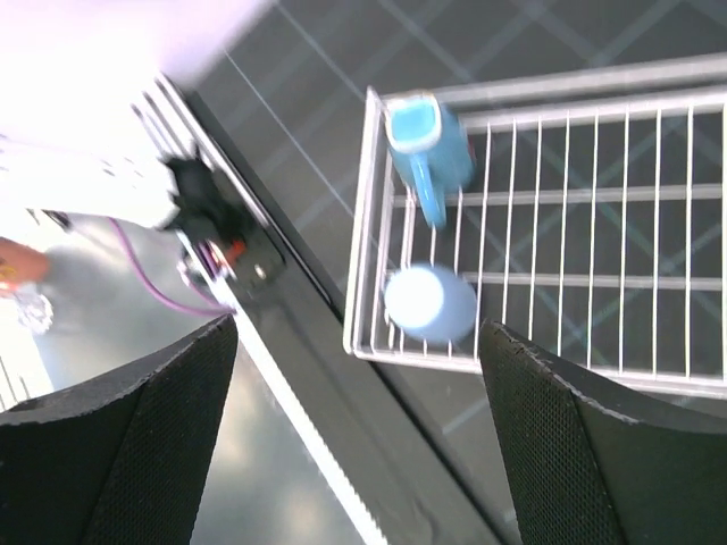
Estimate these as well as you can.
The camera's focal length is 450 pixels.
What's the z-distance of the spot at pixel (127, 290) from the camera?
Its depth is about 68.8 centimetres.
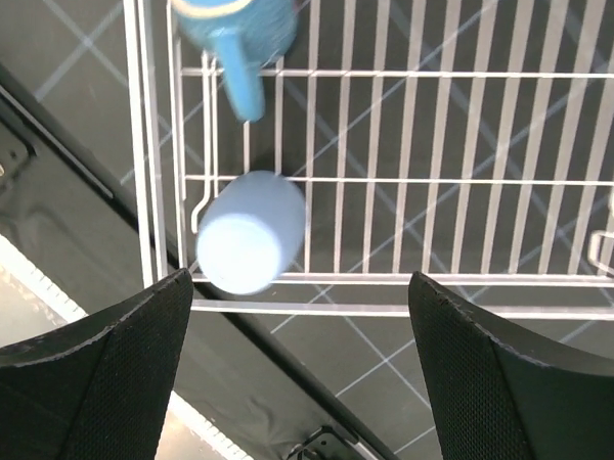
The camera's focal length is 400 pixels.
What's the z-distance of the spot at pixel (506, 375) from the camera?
Its depth is about 7.8 centimetres.
